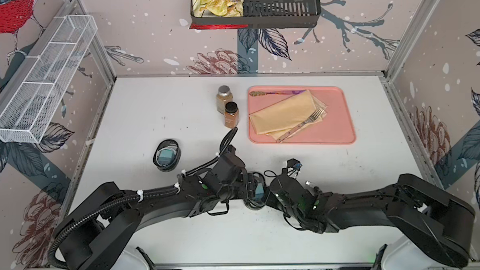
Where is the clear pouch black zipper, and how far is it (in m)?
(167, 155), 0.962 m
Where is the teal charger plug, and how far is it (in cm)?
(165, 157), 95.7 cm
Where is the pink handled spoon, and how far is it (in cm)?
(257, 93), 116.2 cm
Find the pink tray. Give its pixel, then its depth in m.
(277, 114), 1.092 m
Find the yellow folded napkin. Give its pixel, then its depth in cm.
(279, 114), 109.2 cm
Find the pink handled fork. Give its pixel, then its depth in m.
(316, 114), 1.076 m
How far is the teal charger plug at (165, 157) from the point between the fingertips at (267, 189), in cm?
34.2
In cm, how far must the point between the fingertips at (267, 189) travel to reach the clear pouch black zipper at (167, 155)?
34.2
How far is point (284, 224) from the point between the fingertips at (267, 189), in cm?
11.2
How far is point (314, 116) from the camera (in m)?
1.078
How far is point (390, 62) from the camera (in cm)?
121.6
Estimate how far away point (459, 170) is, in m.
0.889
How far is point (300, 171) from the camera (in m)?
0.831
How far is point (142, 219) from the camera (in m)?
0.472
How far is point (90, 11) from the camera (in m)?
1.041
